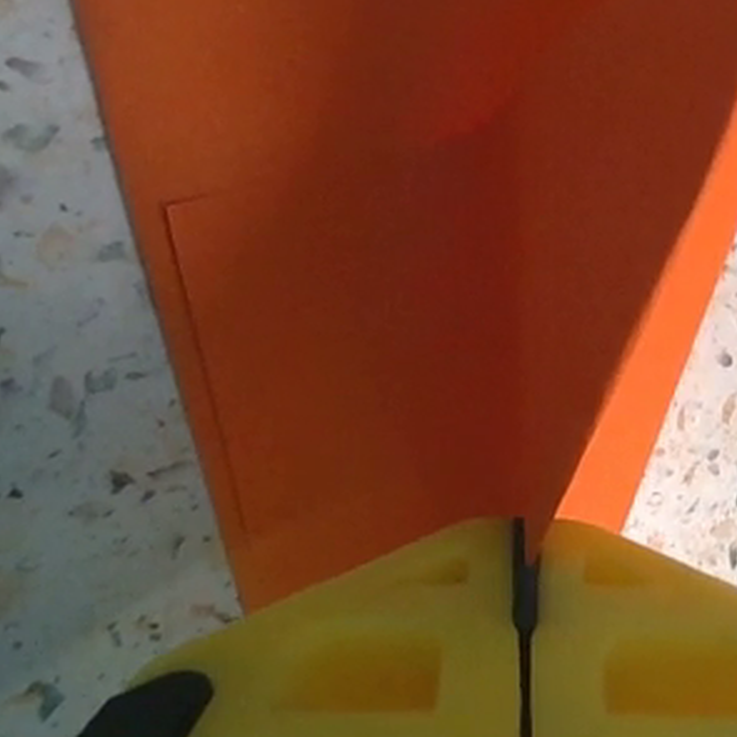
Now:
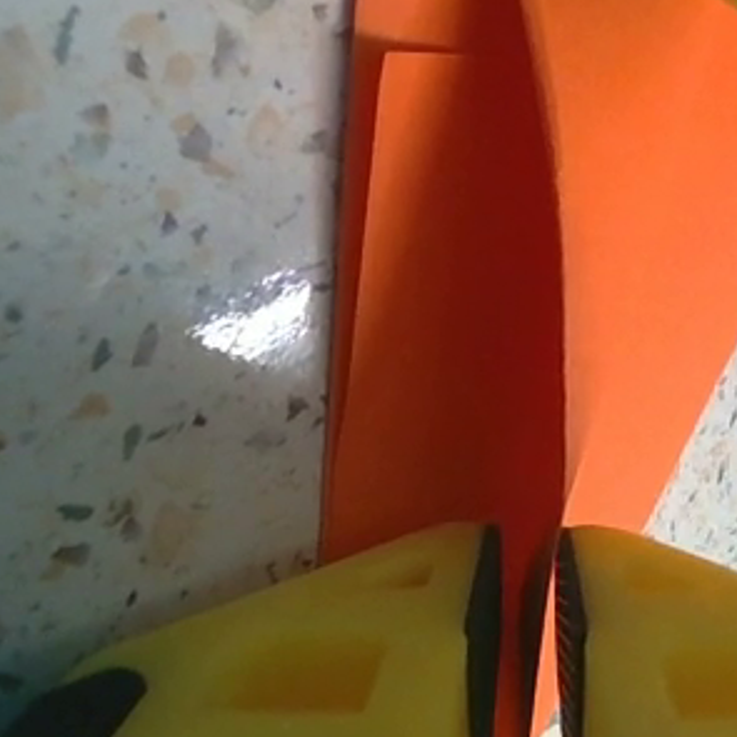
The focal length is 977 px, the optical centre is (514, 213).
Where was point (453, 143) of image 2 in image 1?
[260, 239]
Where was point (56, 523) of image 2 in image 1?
out of view
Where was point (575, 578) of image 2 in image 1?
on the gripper
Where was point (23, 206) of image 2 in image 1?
out of view
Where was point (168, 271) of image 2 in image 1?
out of view
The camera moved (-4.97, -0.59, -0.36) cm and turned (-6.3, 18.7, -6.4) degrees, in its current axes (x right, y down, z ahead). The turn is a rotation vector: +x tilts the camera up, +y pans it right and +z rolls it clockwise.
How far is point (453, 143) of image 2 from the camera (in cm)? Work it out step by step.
Same point in image 1: (260, 239)
Lens distortion: small
With the camera's turn undone = (260, 239) rotated by (6.3, -18.7, 6.4) degrees = (-124, 73)
Disparity in x = -124 - 453 = -577 px
Pixels from centre = -124 - 514 = -638 px
Depth = (focal length * move right - pixels from centre * move ahead) / disparity = (977 * (-4.97) - (-638) * (-0.36)) / (-577) = (-4855.69 - 229.68) / (-577) = -5085.37 / (-577) = 8.8 cm
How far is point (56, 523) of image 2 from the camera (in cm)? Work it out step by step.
Same point in image 1: out of view, so can't triangulate
Estimated depth ≈ 6.7 cm
